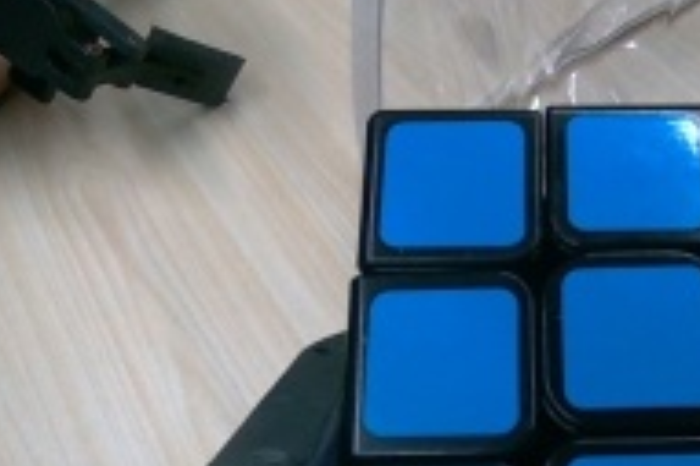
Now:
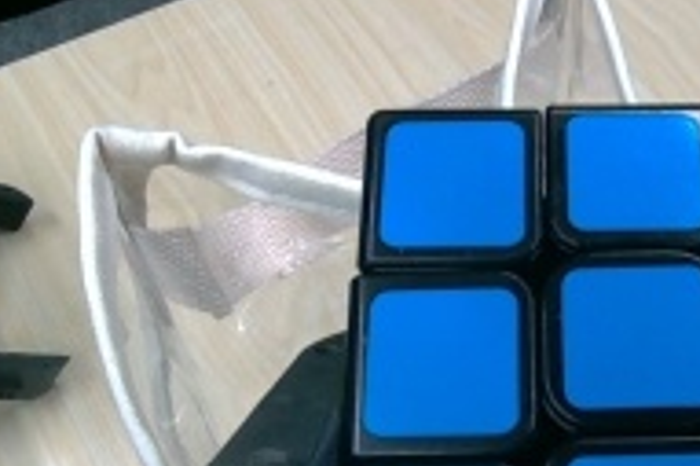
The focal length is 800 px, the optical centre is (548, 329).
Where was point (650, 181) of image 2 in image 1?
moved
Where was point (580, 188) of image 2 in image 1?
moved
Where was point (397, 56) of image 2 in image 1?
out of view
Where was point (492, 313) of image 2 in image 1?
moved
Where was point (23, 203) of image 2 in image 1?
out of view
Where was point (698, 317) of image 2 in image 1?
moved
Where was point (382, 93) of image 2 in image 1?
out of view
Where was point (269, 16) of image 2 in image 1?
out of view
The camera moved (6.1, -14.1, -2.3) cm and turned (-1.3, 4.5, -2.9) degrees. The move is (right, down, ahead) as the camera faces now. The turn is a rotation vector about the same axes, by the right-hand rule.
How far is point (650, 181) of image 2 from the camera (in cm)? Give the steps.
Same point in image 1: it moved, so can't triangulate
Depth ≈ 8.9 cm
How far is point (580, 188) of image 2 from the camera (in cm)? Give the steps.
Same point in image 1: it moved, so can't triangulate
Depth ≈ 8.9 cm
